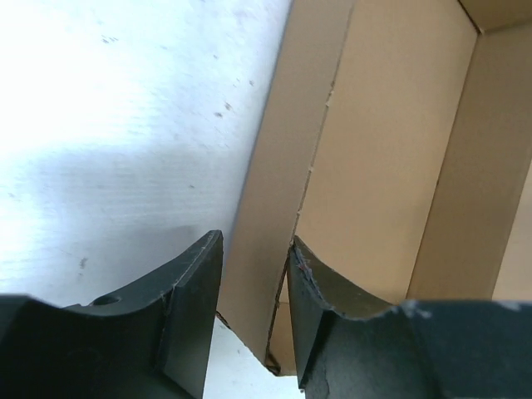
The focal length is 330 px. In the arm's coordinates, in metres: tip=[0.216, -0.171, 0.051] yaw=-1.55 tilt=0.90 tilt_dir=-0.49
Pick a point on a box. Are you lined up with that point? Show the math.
Box: pixel (392, 157)
Where the gripper would land if lowered vertically: (220, 226)
Offset right in the image ~ 0.126 m
Offset up in the image ~ 0.038 m
Image right, in the arm's axes = (cos(yaw), sin(yaw)) = (cos(-1.55), sin(-1.55)) = (0.021, -1.000)
Image up, in the arm's axes = (-sin(yaw), cos(yaw)) = (1.000, 0.021)
Move = offset right * image right + offset up * image up = 0.126 * (0.021, -1.000) + 0.038 * (1.000, 0.021) = (0.041, -0.125) m
Goal = tip + move = (0.216, -0.171) + (0.041, -0.125) = (0.257, -0.296) m
Distance to move = sqrt(0.041**2 + (-0.125)**2) = 0.132 m
Lined up (within 0.02 m)? 0.132 >= 0.02, so no
